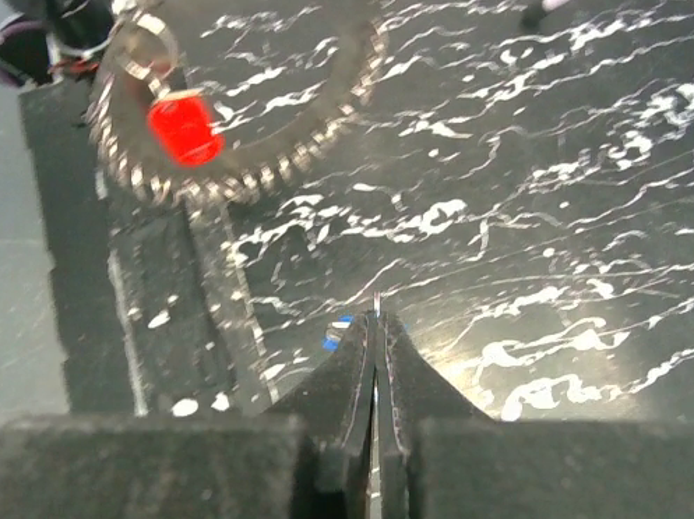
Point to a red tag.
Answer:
(185, 130)

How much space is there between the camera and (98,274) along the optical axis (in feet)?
1.563

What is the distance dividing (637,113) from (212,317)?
43.4cm

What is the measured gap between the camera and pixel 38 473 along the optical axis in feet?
0.107

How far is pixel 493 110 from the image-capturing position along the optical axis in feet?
1.672

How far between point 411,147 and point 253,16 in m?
0.216

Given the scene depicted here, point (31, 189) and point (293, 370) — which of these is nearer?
point (293, 370)

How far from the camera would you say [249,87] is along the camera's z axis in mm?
530

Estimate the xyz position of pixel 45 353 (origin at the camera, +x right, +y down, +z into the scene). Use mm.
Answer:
(-243, 76, 457)

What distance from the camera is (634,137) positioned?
1.622ft

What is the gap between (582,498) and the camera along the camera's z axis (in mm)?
30

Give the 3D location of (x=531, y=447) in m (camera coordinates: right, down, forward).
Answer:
(0.011, 0.011, 0.032)

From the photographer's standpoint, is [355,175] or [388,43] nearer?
[355,175]

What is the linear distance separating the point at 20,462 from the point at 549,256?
47.1cm

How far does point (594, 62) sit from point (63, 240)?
1.716 ft

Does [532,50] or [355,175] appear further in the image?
[532,50]

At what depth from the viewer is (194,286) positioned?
0.473 m

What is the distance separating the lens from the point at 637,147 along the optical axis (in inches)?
19.34
